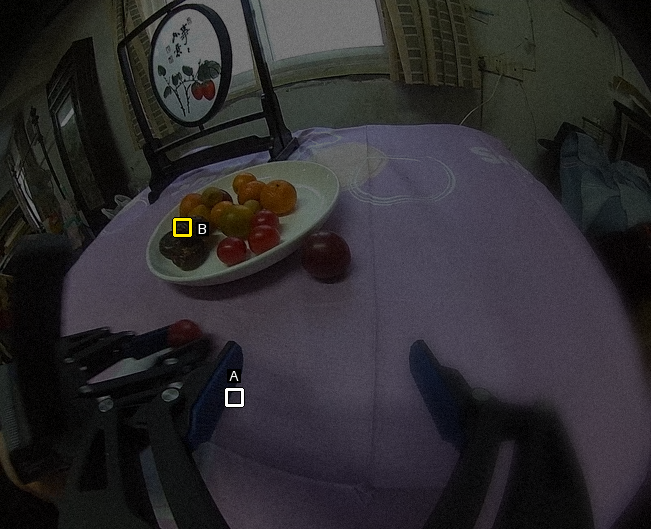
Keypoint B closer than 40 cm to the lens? Yes
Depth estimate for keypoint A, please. Roughly 15.7 cm
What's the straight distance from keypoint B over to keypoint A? Roughly 18.0 cm
